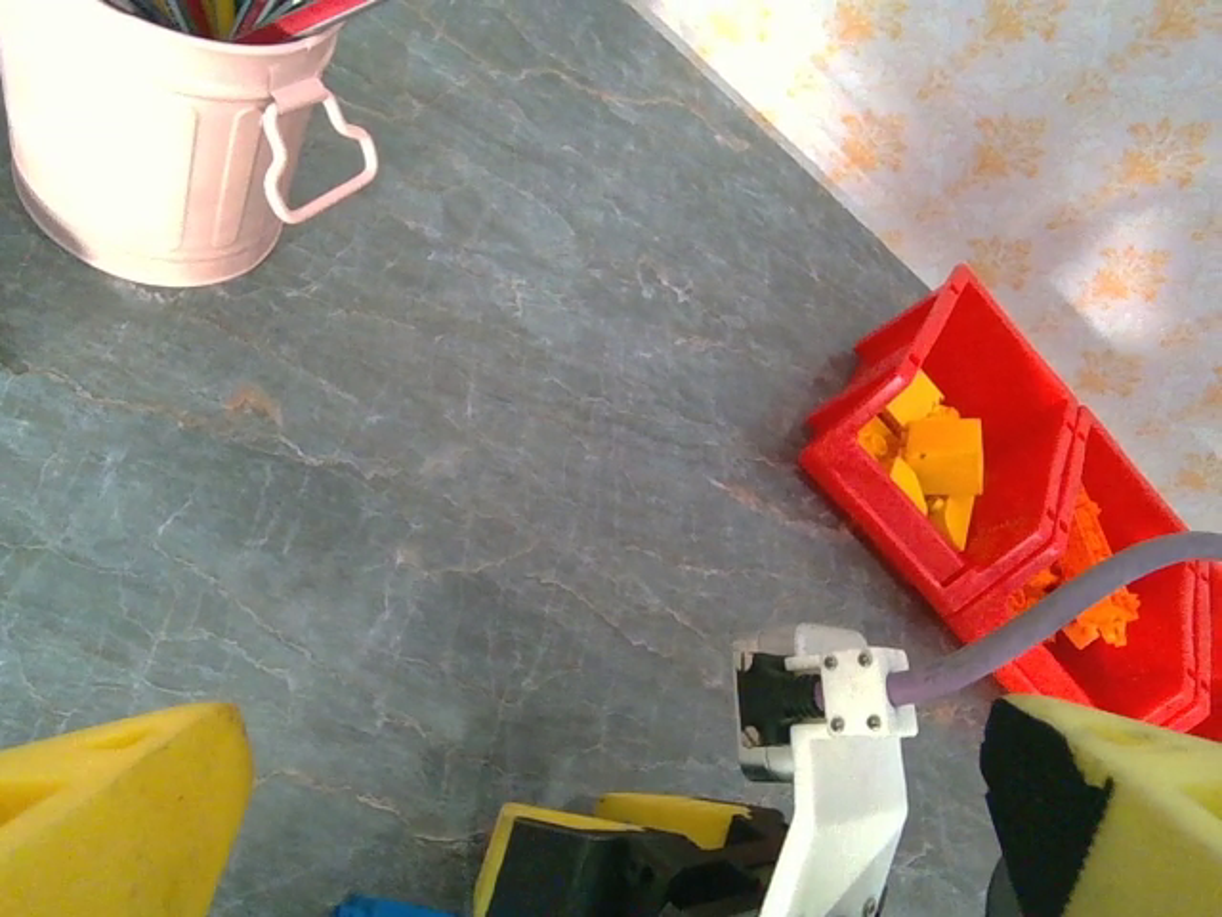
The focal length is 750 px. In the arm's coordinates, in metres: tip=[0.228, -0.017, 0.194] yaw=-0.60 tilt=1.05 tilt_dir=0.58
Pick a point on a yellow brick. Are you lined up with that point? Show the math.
Yellow brick: pixel (944, 447)
Going straight down, the gripper lands at: (292, 806)
Gap right in the image ≈ 0.310 m
Gap up in the image ≈ 0.191 m
Image right, in the arm's axes = (cos(yaw), sin(yaw)) = (cos(-0.60), sin(-0.60)) = (0.825, -0.565)
Image up, in the arm's axes = (-sin(yaw), cos(yaw)) = (0.565, 0.825)
Move = gap right × image right + gap up × image up = 0.310 × (0.825, -0.565) + 0.191 × (0.565, 0.825) = (0.364, -0.018) m
New position = tip + move = (0.228, -0.017) + (0.364, -0.018) = (0.592, -0.035) m
Distance to move = √(0.364² + (-0.018)²) = 0.364 m
Lined up (within 0.02 m)? 0.364 ≥ 0.02, so no
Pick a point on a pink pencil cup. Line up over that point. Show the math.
Pink pencil cup: pixel (155, 138)
Going straight down, the gripper lands at: (292, 806)
Gap right in the image ≈ -0.086 m
Gap up in the image ≈ 0.174 m
Image right, in the arm's axes = (cos(yaw), sin(yaw)) = (cos(-0.60), sin(-0.60)) = (0.825, -0.565)
Image up, in the arm's axes = (-sin(yaw), cos(yaw)) = (0.565, 0.825)
Move = gap right × image right + gap up × image up = -0.086 × (0.825, -0.565) + 0.174 × (0.565, 0.825) = (0.027, 0.192) m
New position = tip + move = (0.228, -0.017) + (0.027, 0.192) = (0.255, 0.175) m
Distance to move = √(0.027² + 0.192²) = 0.194 m
Lined up before the move (within 0.02 m)? 0.194 ≥ 0.02, so no
